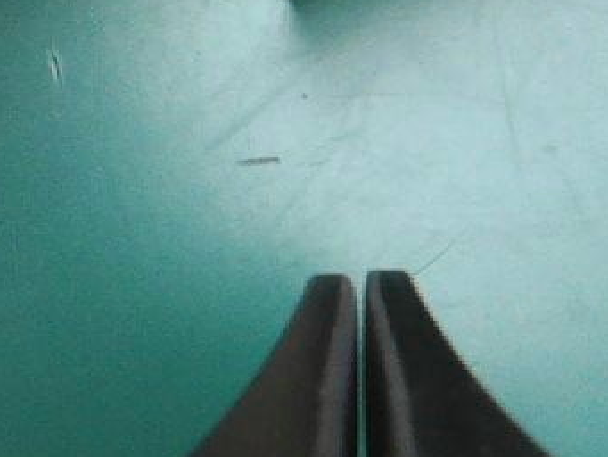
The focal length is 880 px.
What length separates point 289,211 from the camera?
0.637ft

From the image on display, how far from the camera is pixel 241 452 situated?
79mm

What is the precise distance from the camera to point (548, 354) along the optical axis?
0.198m

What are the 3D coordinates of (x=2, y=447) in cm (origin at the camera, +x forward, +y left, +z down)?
(18.8, 5.9, 4.2)

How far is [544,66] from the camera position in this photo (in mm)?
200

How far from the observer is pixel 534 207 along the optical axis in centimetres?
19.9

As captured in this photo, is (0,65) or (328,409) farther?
(0,65)

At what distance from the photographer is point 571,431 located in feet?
0.649

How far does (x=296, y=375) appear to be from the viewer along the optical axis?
9.2 cm

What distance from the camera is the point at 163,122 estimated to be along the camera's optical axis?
192mm

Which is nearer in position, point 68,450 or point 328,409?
point 328,409

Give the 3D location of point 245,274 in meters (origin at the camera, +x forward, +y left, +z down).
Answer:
(0.193, 0.012, 0.010)

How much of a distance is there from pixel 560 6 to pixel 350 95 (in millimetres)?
55

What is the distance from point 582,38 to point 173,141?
9.8cm

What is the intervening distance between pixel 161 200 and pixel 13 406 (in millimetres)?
49

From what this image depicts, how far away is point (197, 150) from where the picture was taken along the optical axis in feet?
0.633

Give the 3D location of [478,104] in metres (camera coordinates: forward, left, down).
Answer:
(0.198, -0.040, -0.028)

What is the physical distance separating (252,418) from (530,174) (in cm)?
13.1

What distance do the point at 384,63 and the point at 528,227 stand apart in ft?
0.162

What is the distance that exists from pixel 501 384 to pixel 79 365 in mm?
89

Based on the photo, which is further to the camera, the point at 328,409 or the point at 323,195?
the point at 323,195
